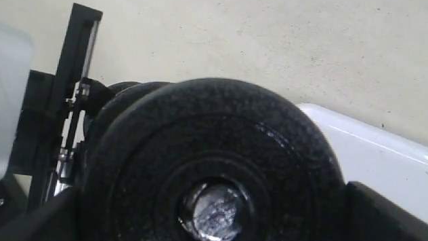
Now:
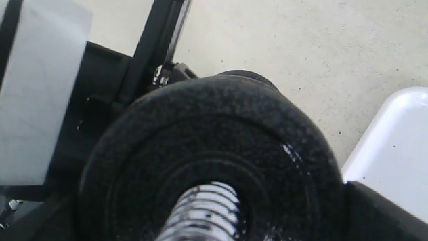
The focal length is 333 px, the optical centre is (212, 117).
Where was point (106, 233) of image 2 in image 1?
moved
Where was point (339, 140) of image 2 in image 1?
hidden
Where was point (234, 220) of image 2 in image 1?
moved
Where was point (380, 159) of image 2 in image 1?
hidden
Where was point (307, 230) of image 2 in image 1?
moved
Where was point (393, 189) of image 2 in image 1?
hidden
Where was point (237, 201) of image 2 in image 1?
moved
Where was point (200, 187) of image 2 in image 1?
moved
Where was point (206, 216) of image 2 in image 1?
moved
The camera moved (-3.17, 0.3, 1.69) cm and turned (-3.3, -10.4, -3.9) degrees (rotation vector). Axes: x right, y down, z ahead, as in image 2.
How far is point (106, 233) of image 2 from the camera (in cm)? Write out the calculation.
Match in image 1: it moved, so can't triangulate
Depth by eye ≈ 9.7 cm
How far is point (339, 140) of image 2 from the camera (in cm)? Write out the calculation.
Match in image 1: hidden, so can't triangulate
Depth by eye ≈ 35.4 cm
